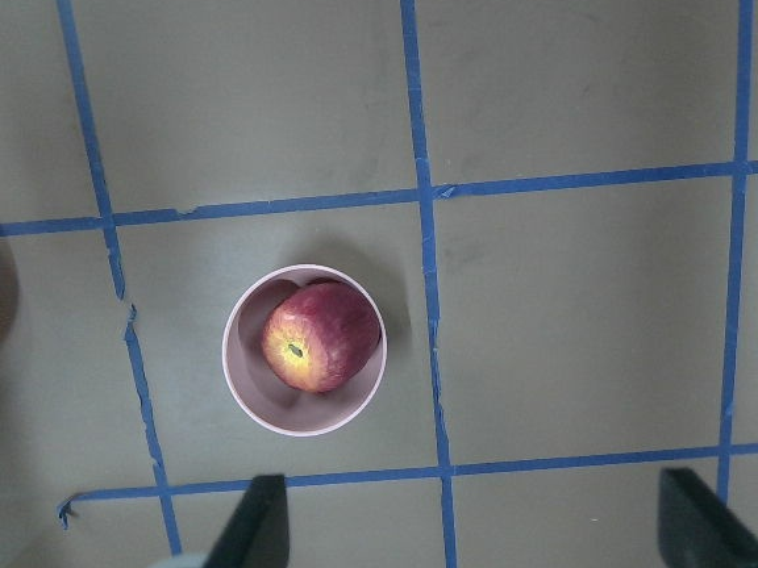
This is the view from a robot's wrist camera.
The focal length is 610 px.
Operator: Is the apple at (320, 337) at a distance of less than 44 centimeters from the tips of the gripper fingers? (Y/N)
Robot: Y.
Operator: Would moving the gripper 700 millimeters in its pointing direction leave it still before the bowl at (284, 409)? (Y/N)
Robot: N.
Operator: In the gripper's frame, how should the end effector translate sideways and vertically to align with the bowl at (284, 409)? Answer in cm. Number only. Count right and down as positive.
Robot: (-12.2, 8.6)
